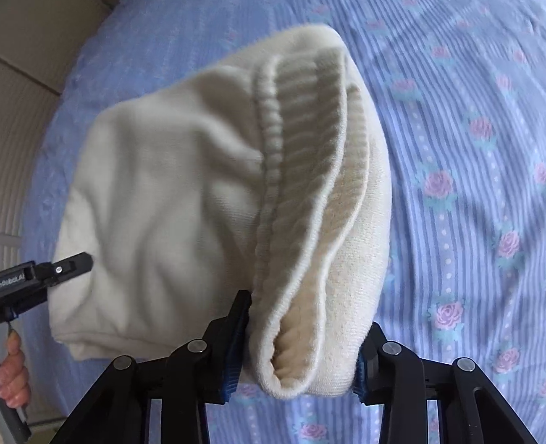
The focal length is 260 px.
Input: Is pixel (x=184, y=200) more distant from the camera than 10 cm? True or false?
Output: True.
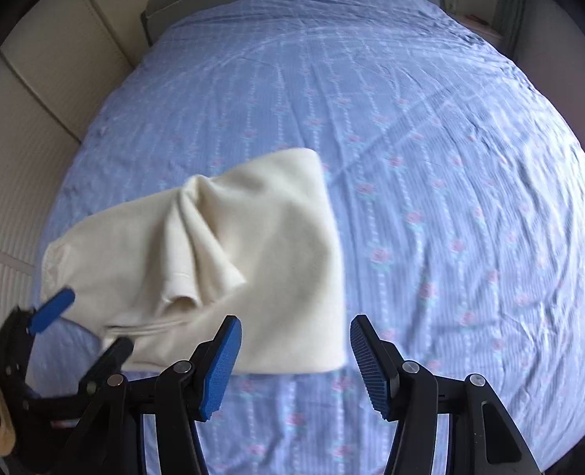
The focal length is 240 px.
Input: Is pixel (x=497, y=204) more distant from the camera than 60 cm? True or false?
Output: False.
